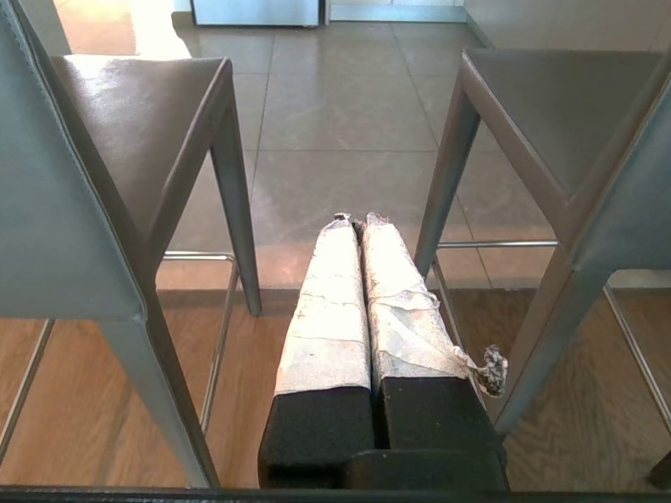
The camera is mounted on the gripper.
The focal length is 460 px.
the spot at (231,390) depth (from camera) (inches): 34
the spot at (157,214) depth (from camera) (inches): 15
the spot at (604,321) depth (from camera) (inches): 40
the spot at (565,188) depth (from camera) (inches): 17
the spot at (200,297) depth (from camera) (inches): 40
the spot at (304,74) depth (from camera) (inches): 73
